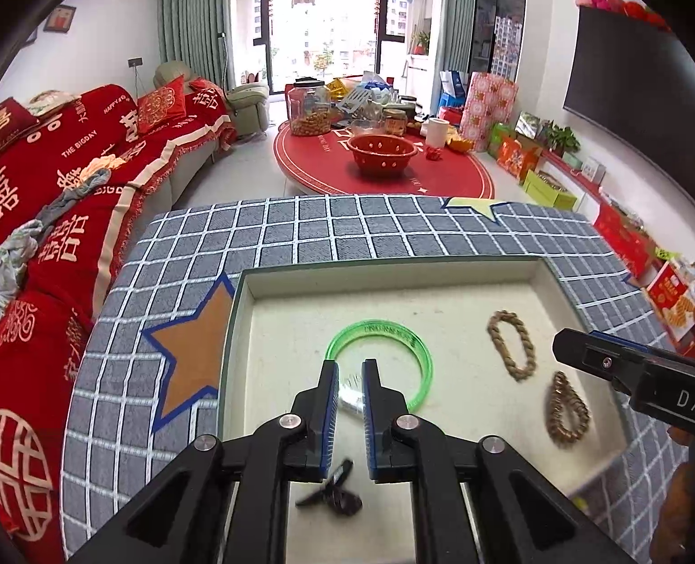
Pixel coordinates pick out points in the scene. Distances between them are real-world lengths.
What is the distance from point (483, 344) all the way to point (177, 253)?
1.101ft

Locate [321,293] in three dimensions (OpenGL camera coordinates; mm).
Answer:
(-22, -9, -234)

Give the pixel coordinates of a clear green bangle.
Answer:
(396,334)

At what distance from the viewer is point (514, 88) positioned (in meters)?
1.59

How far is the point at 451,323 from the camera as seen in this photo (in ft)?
0.71

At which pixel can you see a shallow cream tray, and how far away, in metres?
(438, 271), 0.232 metres

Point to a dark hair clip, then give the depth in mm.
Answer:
(335, 491), 121 mm

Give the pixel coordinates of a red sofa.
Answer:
(57, 179)

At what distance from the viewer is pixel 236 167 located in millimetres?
1750

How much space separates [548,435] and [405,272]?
7.19 inches

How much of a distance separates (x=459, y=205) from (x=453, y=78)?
111.11 inches

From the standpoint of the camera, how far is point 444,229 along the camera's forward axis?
0.32 metres

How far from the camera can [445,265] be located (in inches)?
9.04

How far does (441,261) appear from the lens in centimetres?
22.8

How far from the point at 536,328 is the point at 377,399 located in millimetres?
210

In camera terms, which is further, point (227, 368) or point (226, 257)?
point (226, 257)

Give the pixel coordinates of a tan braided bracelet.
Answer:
(510, 345)

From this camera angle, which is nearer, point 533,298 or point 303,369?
point 303,369

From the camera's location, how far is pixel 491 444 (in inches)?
2.28

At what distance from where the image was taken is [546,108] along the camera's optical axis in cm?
161.8

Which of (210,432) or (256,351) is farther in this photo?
(256,351)

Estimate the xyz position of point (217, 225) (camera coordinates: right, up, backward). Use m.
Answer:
(-0.164, 0.073, -0.320)

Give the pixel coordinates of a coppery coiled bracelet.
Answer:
(569, 414)
